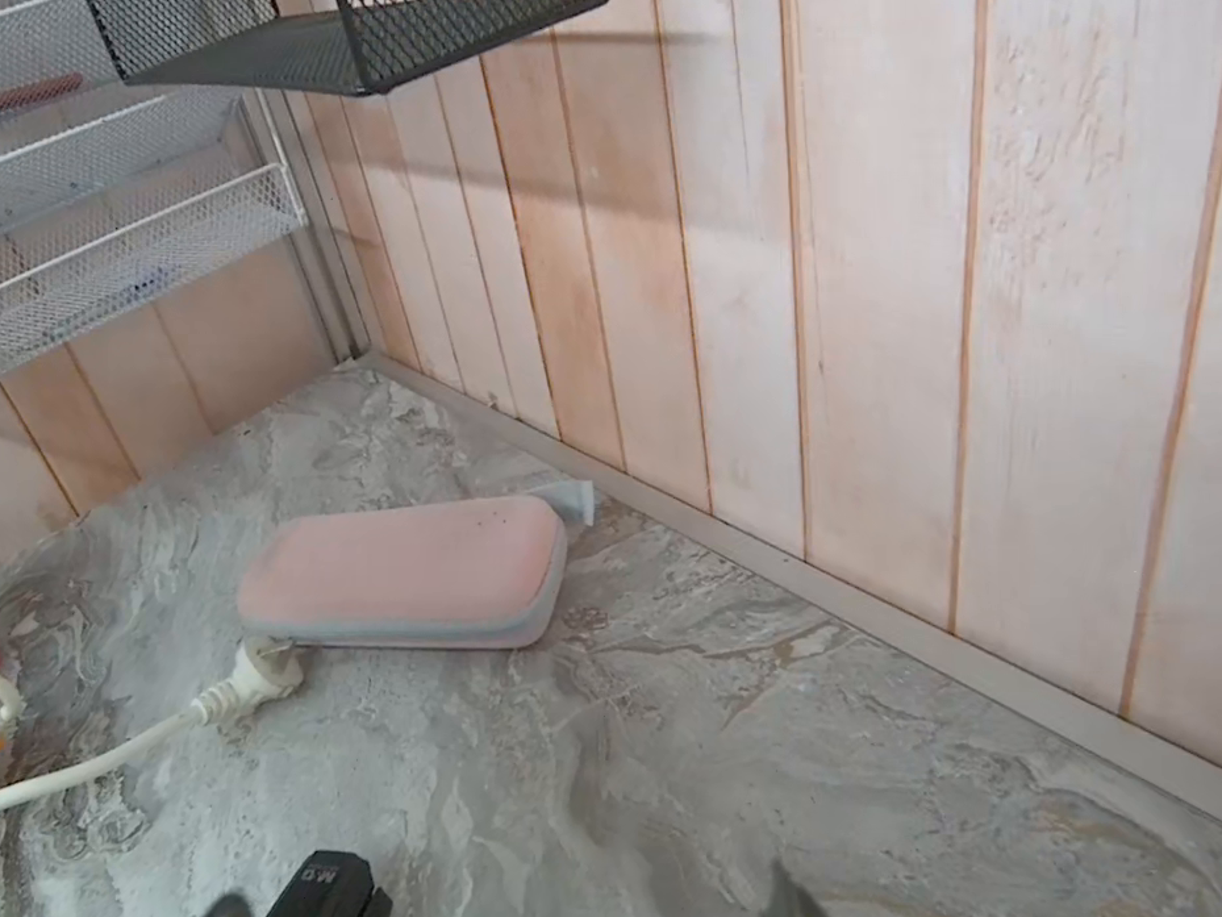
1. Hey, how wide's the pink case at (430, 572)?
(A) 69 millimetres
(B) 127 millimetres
A
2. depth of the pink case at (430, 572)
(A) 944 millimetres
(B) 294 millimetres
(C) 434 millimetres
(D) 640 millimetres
C
